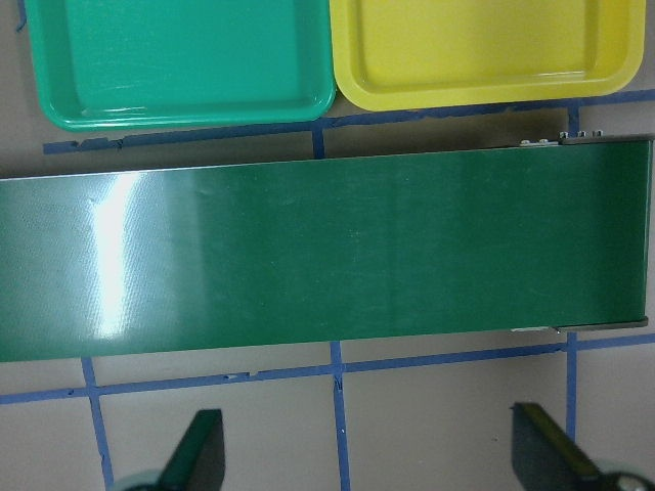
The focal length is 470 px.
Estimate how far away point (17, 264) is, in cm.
37.8
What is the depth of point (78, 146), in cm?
43.0
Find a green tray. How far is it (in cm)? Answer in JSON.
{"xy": [121, 63], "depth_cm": 41.6}
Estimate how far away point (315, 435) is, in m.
0.488
